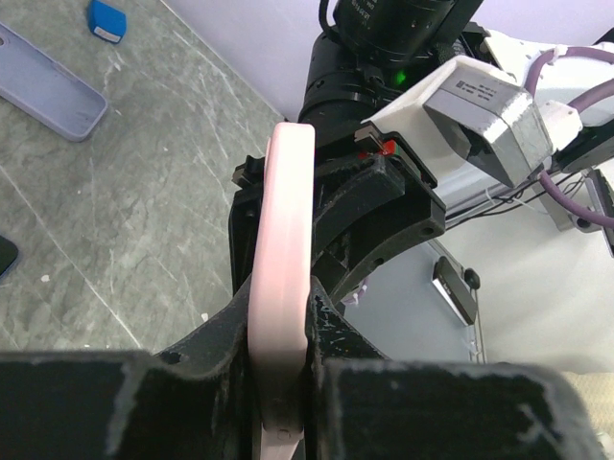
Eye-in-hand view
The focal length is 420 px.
1. The lavender empty case at [14, 71] vs the spot at pixel [512, 264]: is the first one farther from the camera? Yes or no?
No.
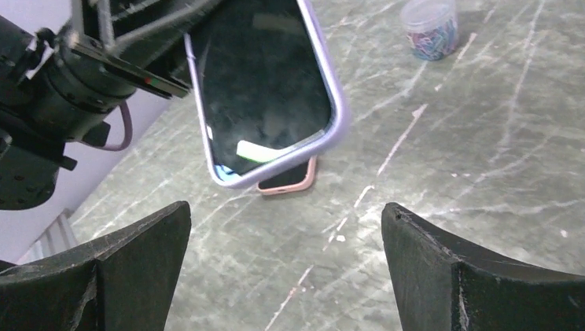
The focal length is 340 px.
2. The dark screen at [263, 82] vs the spot at pixel [539, 60]: is the first one farther from the camera? Yes or no?
No.
